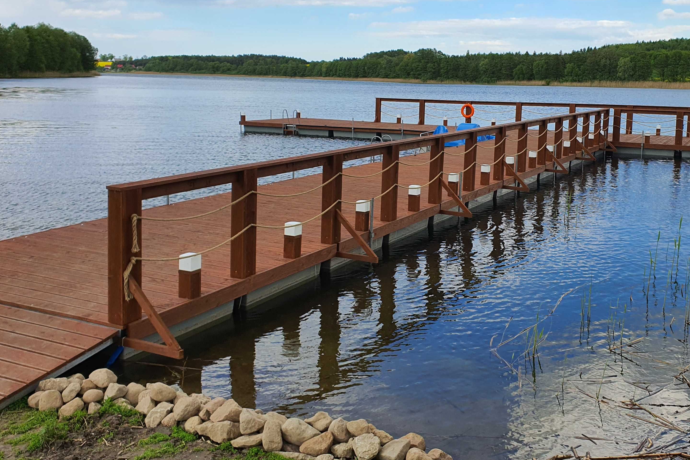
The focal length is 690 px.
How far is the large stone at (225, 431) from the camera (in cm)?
410.5
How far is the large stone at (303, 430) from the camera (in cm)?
414.8
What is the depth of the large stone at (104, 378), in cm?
461.3
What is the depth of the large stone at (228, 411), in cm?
426.2
